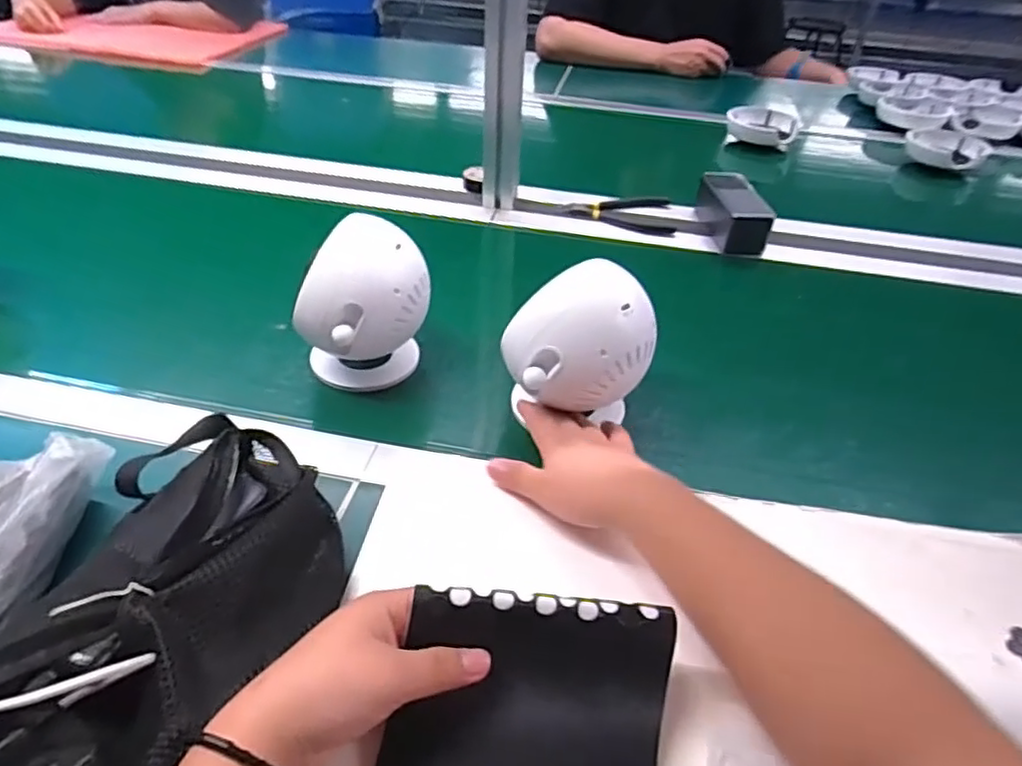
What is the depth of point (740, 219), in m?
0.773
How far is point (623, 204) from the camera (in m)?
0.839
